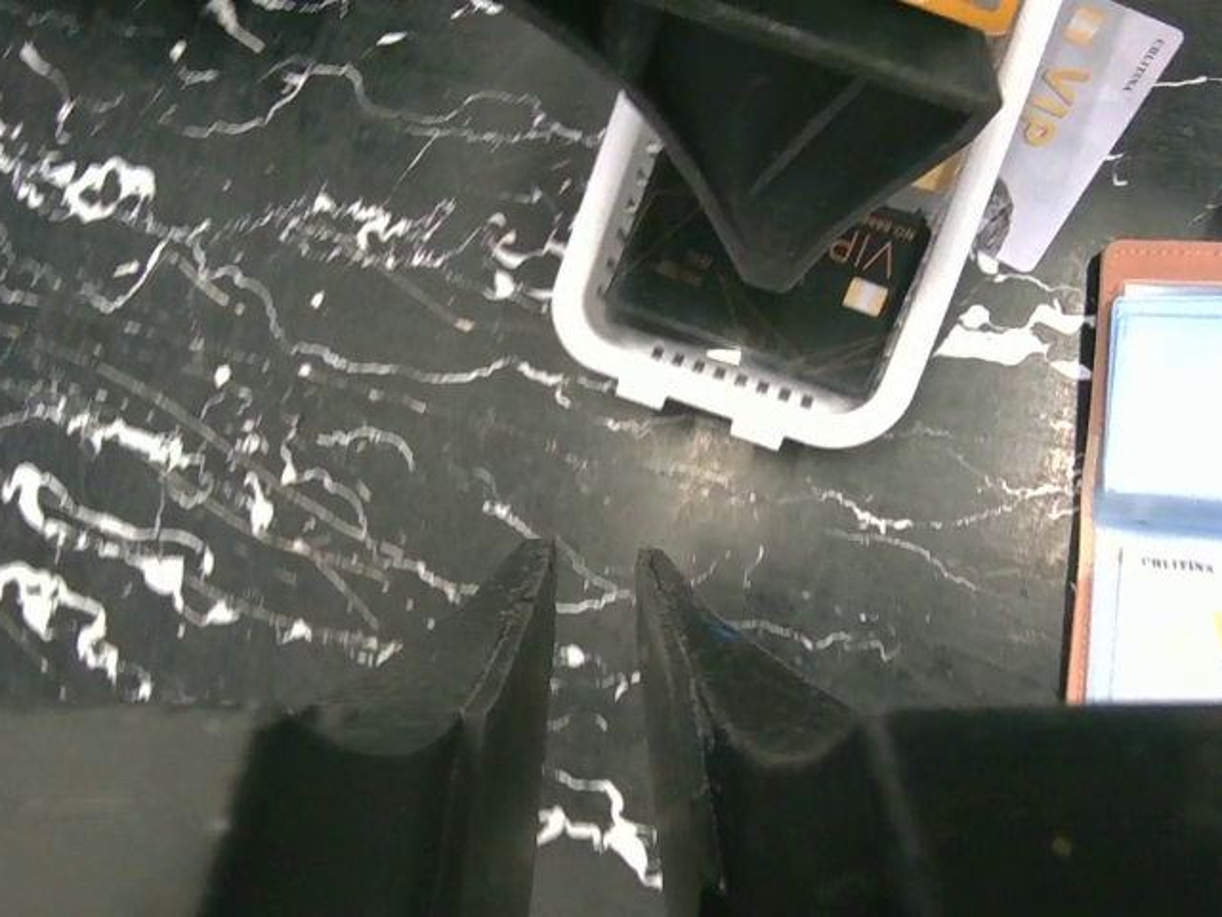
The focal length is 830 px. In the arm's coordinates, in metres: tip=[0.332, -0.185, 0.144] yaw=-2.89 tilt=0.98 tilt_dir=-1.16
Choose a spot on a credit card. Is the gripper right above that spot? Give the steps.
Credit card: at (1110, 52)
Where the gripper would land: (681, 552)
Error right in the image: about 0.134 m
Error up in the image: about 0.155 m
Image right, in the arm's axes = (cos(yaw), sin(yaw)) = (cos(-2.89), sin(-2.89)) = (-0.969, -0.249)
Image up, in the arm's axes = (-sin(yaw), cos(yaw)) = (0.249, -0.969)
Move = error right * image right + error up * image up = 0.134 * (-0.969, -0.249) + 0.155 * (0.249, -0.969) = (-0.091, -0.184) m
New position = tip + move = (0.332, -0.185) + (-0.091, -0.184) = (0.241, -0.369) m
Distance to move = sqrt((-0.091)^2 + (-0.184)^2) = 0.205 m
Lined up (within 0.02 m)? 0.205 >= 0.02, so no
